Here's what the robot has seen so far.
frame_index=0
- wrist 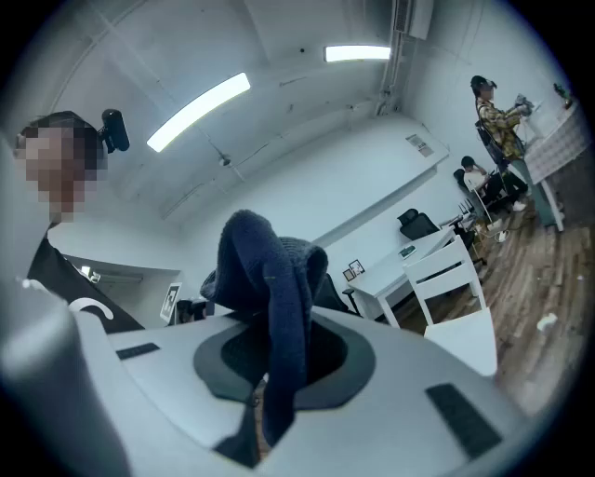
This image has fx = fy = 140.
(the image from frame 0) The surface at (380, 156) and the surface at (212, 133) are 2.54 m apart.
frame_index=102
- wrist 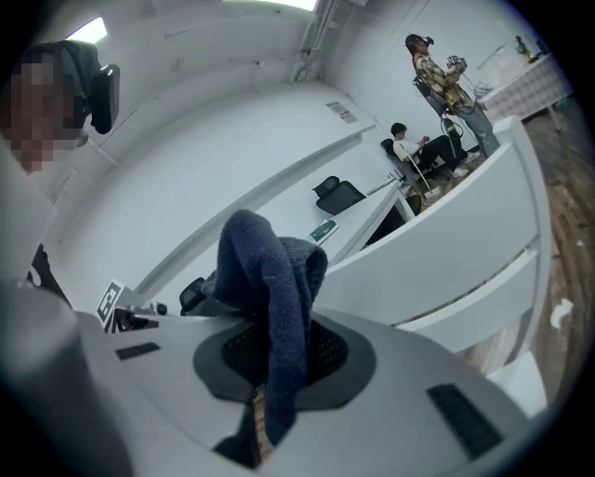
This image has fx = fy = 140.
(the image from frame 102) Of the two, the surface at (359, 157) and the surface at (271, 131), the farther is the surface at (359, 157).
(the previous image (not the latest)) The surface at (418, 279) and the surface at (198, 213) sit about 3.04 m from each other.
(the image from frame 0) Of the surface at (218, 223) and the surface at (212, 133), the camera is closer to the surface at (212, 133).
